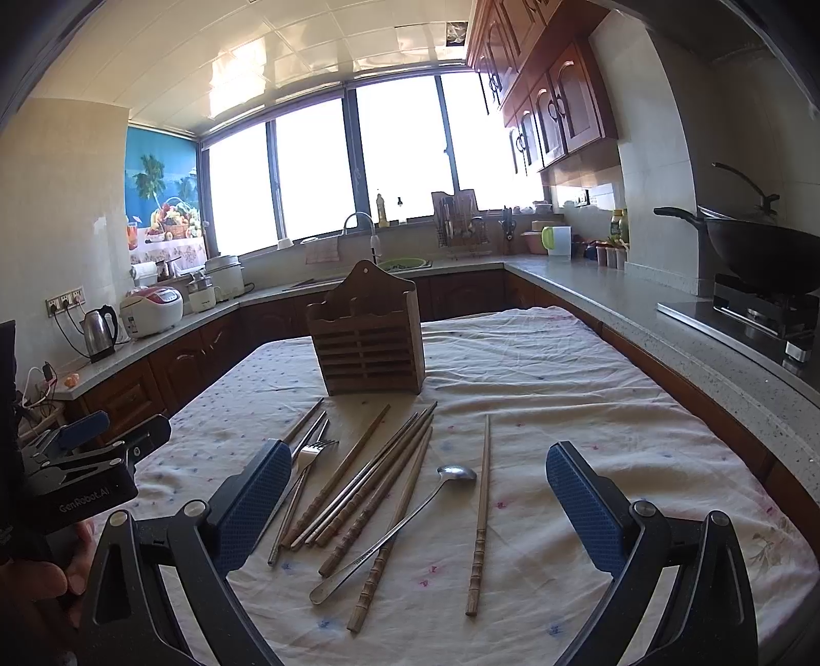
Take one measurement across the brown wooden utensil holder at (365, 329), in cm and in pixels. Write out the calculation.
Real size ≈ 18.8 cm
Edge pixels: (358, 263), (370, 391)
Size in the image = √((370 - 358)² + (391 - 263)²) = 129 px
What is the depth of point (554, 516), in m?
0.200
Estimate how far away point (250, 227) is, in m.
2.087
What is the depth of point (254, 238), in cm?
211.9
